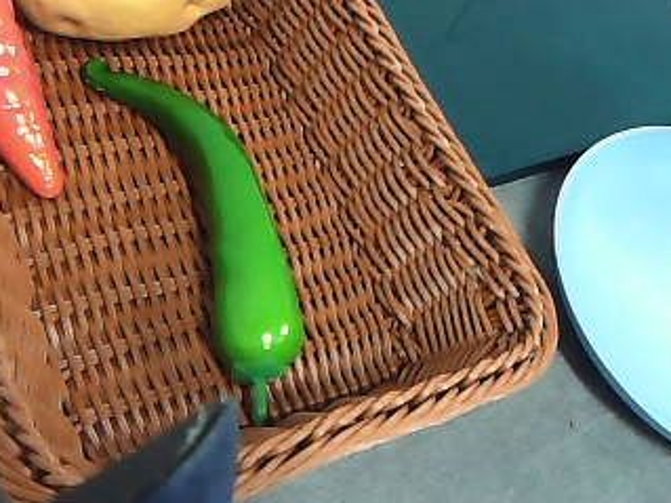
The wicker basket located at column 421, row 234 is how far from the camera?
Estimated at 38.9 cm.
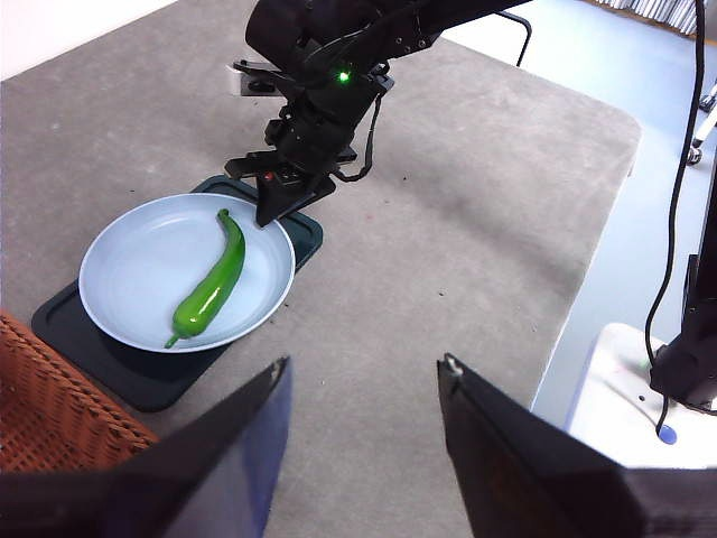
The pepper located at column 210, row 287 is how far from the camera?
Estimated at 49.4 cm.
